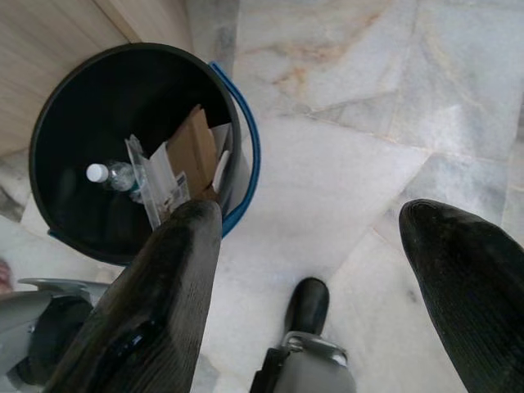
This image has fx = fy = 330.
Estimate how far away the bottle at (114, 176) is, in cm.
54.8
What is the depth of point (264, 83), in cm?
69.7
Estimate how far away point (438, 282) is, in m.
0.079
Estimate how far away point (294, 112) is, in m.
0.680
